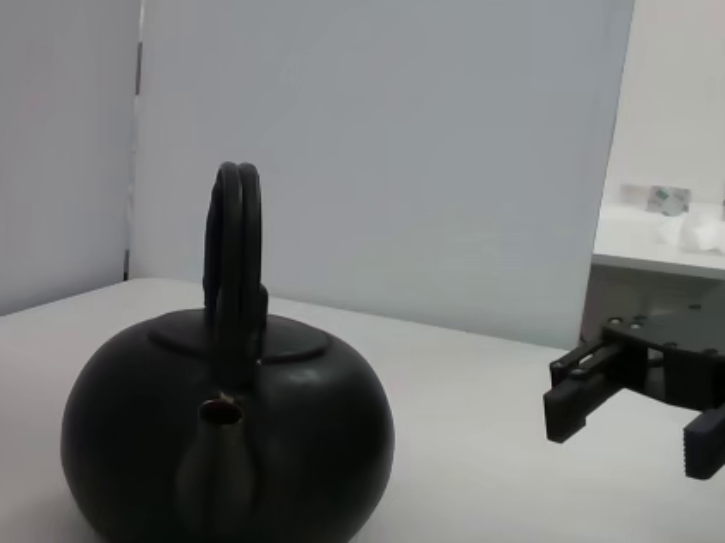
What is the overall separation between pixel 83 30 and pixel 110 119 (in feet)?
0.273

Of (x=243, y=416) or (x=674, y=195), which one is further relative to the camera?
(x=674, y=195)

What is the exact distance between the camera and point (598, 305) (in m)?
1.810

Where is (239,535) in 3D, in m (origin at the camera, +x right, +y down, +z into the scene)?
(-0.044, 0.094, 0.371)

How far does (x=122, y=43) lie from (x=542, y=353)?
424 mm

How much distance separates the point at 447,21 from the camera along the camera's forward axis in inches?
32.48

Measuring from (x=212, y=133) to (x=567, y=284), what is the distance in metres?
0.325

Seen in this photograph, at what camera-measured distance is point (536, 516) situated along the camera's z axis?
493 mm

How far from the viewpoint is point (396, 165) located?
85.9cm

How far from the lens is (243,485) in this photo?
1.189 feet

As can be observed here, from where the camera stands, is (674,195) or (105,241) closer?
(105,241)

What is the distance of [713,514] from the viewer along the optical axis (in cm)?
51.8

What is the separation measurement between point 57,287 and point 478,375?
34.4 cm

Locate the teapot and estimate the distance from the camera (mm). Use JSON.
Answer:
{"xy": [227, 447], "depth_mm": 350}

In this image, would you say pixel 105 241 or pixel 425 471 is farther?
pixel 105 241

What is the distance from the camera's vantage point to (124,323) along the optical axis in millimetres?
771

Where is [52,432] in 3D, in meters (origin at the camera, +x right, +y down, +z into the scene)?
(-0.160, 0.083, 0.539)

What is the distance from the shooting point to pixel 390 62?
2.768 feet
